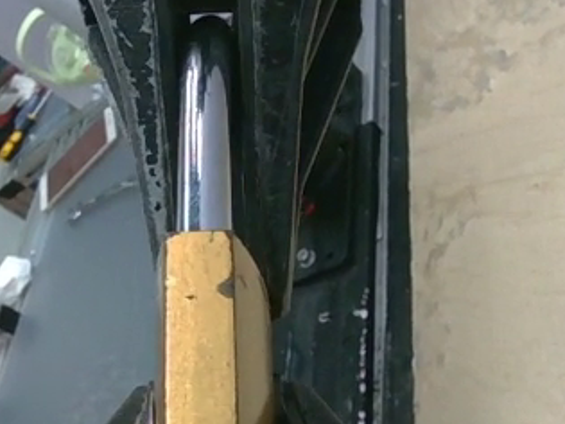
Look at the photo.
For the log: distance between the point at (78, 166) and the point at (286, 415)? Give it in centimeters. around 91.4 cm
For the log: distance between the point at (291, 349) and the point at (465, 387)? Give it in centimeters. around 14.1 cm
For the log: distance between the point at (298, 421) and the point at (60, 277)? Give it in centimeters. around 79.7 cm
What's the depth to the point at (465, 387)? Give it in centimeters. around 42.8 cm
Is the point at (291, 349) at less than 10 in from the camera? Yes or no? no
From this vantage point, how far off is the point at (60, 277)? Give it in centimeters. around 86.9 cm
